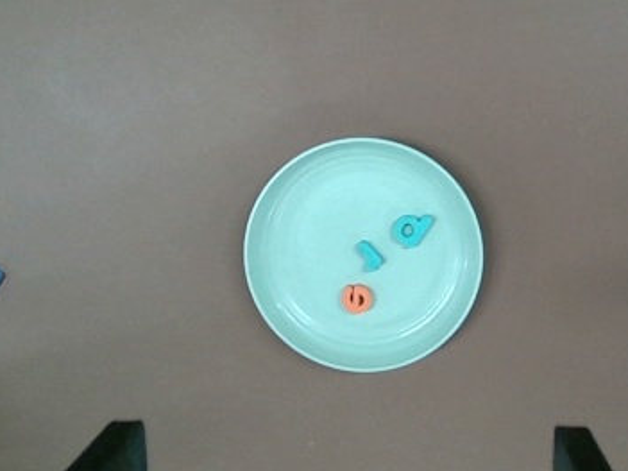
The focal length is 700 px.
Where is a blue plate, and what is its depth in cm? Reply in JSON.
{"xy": [328, 217], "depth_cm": 59.0}
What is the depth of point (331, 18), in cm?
57.4
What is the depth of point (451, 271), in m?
0.587
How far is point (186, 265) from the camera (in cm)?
60.9
